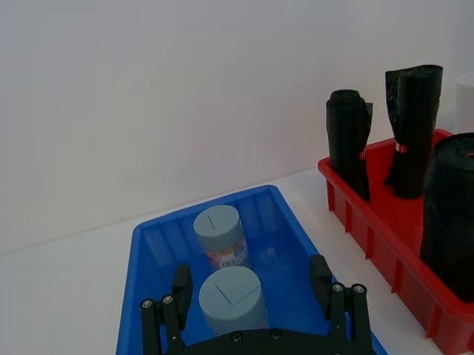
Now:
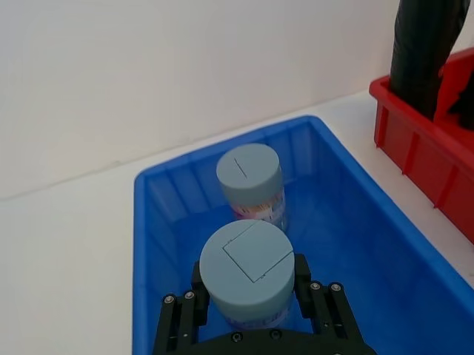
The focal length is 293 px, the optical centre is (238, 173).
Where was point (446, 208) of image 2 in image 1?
[374, 259]
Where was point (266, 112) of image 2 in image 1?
[246, 180]
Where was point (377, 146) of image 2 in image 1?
[329, 210]
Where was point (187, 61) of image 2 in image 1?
[182, 141]
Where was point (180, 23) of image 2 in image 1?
[178, 115]
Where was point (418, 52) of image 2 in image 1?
[342, 143]
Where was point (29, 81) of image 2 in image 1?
[62, 154]
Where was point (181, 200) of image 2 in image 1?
[169, 249]
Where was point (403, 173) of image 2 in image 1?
[346, 231]
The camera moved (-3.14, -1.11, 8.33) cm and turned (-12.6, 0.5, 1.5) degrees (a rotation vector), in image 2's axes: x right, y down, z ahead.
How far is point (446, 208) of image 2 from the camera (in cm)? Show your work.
Match in image 1: (374, 259)
Lens distortion: small
Without the rotation = (374, 259) rotated by (12.6, -0.5, -1.5) degrees = (367, 189)
Disparity in x = 367 - 446 = -79 px
Pixels from centre = 367 - 238 = 129 px
Depth = (focal length * move right - pixels from centre * move ahead) / disparity = (293 * (-3.14) - 129 * 8.33) / (-79) = (-920.02 - 1074.57) / (-79) = -1994.59 / (-79) = 25.2 cm
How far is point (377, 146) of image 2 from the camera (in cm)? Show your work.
Match in image 1: (329, 210)
Lens distortion: small
Without the rotation = (329, 210) rotated by (12.6, -0.5, -1.5) degrees = (326, 143)
Disparity in x = 326 - 377 = -51 px
Pixels from centre = 326 - 238 = 88 px
Depth = (focal length * move right - pixels from centre * move ahead) / disparity = (293 * (-3.14) - 88 * 8.33) / (-51) = (-920.02 - 733.04) / (-51) = -1653.06 / (-51) = 32.4 cm
